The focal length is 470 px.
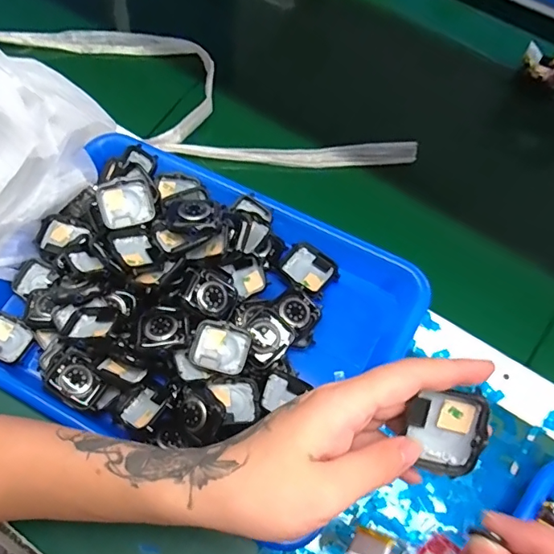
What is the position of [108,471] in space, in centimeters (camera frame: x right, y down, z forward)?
(-8.8, 10.1, 22.6)

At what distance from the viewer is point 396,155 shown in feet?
1.636

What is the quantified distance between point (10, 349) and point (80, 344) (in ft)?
0.264

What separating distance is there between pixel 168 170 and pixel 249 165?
3.73 inches

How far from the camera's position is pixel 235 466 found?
211mm

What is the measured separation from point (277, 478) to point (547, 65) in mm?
539

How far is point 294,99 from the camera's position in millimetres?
2519

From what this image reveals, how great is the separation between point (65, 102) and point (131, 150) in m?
0.065

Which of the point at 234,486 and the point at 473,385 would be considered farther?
the point at 473,385

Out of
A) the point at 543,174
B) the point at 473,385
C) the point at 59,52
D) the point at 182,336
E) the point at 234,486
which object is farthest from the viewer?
the point at 543,174

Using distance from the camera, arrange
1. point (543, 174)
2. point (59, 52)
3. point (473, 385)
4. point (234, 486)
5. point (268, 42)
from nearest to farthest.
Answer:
point (234, 486)
point (473, 385)
point (59, 52)
point (543, 174)
point (268, 42)

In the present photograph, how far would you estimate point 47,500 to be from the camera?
0.244 metres

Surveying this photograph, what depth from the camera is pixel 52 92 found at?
1.358 feet

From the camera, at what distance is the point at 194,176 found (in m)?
0.436

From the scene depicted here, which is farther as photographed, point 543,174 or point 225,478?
point 543,174

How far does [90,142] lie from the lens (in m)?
0.441

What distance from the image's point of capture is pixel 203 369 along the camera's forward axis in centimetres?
34.9

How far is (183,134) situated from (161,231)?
0.452 feet

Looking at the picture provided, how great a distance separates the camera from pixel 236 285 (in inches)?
16.01

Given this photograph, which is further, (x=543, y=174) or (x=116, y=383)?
(x=543, y=174)

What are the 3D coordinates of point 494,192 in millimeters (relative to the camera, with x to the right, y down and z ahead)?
(480, -176, 1183)

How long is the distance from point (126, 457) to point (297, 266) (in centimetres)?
23.5

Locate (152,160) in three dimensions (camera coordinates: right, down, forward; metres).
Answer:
(-0.113, -0.101, 0.437)
